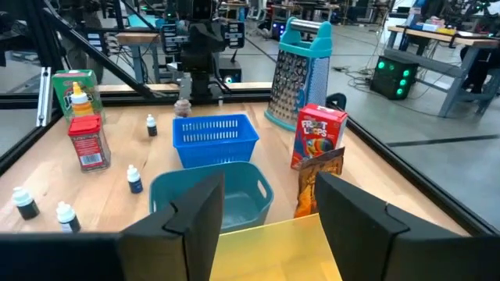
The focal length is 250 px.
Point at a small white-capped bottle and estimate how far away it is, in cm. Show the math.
Position in the image: (133, 172)
Edge pixels: (130, 164), (137, 193)
Apparent size = sqrt((137 - 130)^2 + (193 - 164)^2) = 30 px
Real size: about 4.9 cm
Depth = focal length * real size / apparent size = 250 * 4.9 / 30 = 40.8 cm
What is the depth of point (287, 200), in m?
0.410
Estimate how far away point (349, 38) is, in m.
5.382
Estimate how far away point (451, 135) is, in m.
2.499
